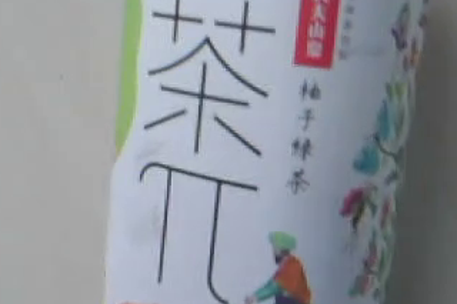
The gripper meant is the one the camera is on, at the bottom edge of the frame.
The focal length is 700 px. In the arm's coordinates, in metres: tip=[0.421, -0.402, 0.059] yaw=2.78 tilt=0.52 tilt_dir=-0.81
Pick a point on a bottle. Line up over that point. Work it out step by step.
Bottle: at (259, 227)
Where the gripper would land: (275, 264)
Offset right in the image ≈ -0.002 m
Offset up in the image ≈ 0.007 m
Image right, in the arm's axes = (cos(yaw), sin(yaw)) = (cos(2.78), sin(2.78)) = (-0.935, 0.354)
Image up, in the arm's axes = (-sin(yaw), cos(yaw)) = (-0.354, -0.935)
Move = offset right * image right + offset up * image up = -0.002 * (-0.935, 0.354) + 0.007 * (-0.354, -0.935) = (-0.001, -0.007) m
New position = tip + move = (0.421, -0.402) + (-0.001, -0.007) = (0.420, -0.409) m
Length of the move = sqrt((-0.001)^2 + (-0.007)^2) = 0.007 m
Lined up already (within 0.02 m)? 0.007 < 0.02, so yes
